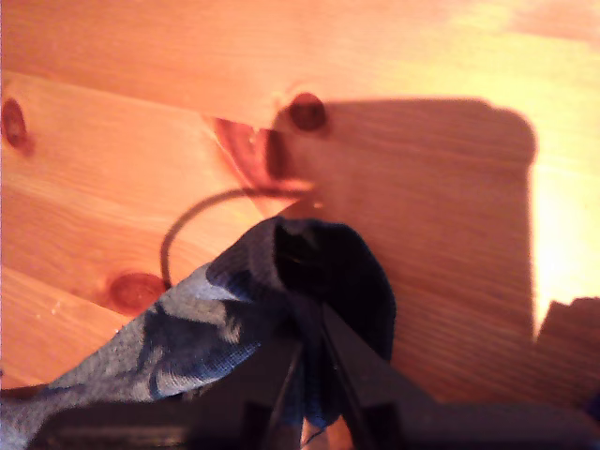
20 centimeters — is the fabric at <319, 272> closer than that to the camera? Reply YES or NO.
YES

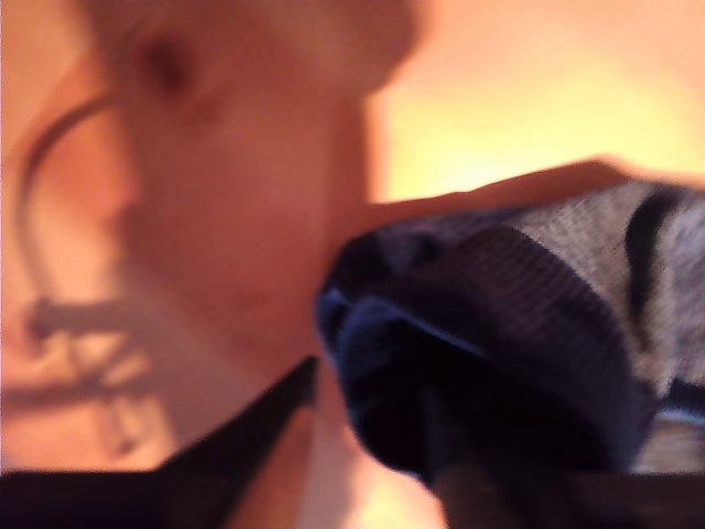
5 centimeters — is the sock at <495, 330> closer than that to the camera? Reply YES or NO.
NO

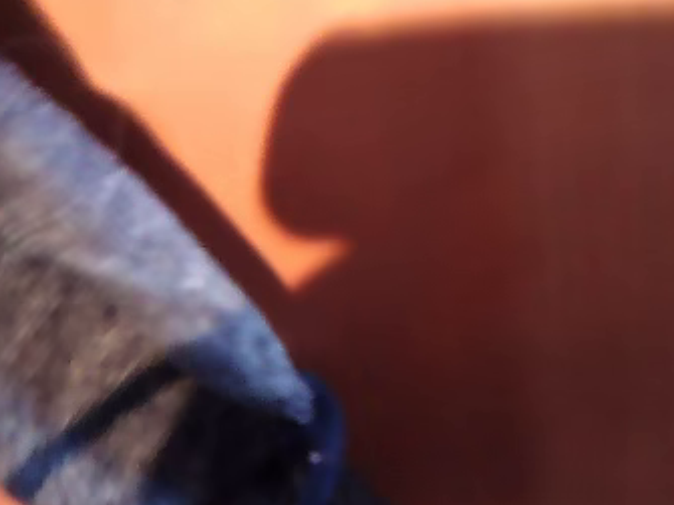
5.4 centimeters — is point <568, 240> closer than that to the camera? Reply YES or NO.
NO

